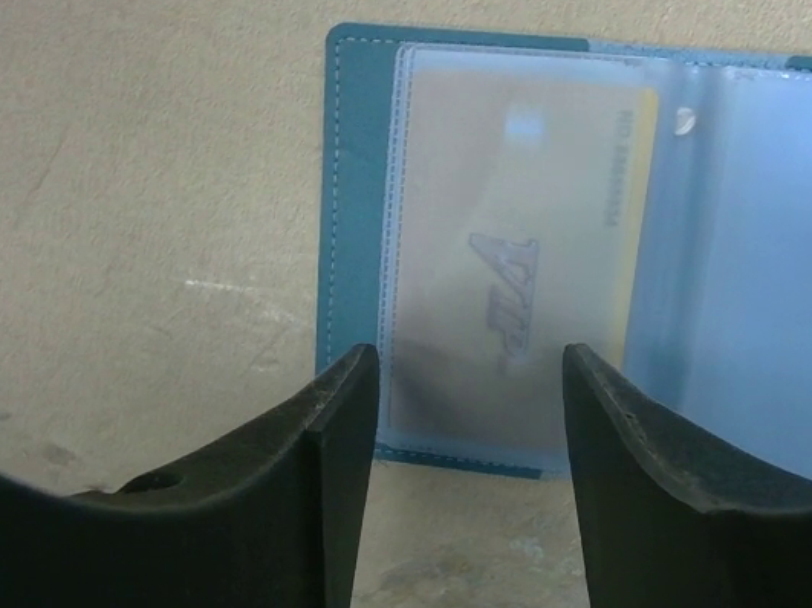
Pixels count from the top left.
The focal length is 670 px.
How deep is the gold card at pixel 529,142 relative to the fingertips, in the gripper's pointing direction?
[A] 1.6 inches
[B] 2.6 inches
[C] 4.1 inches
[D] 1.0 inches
[A] 1.6 inches
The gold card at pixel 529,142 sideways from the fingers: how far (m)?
Right 0.014 metres
